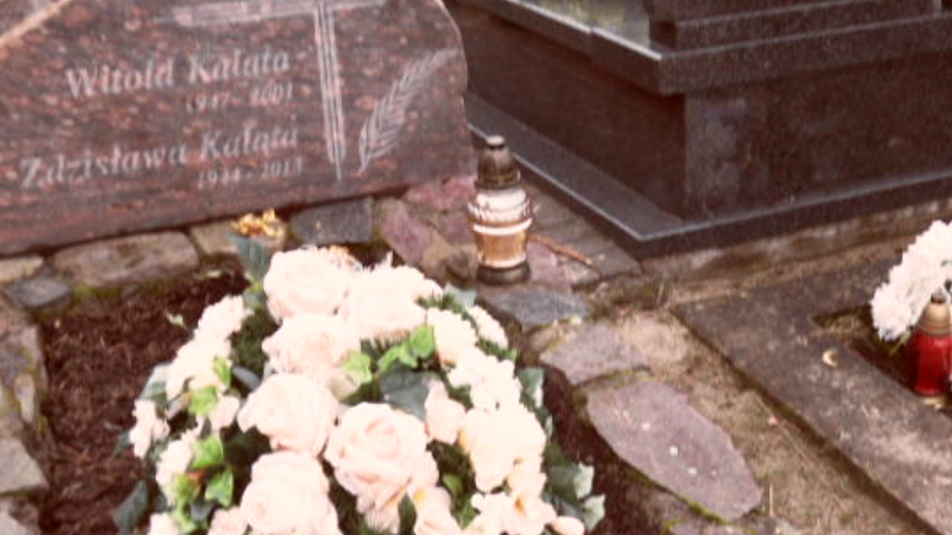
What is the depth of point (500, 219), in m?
2.502
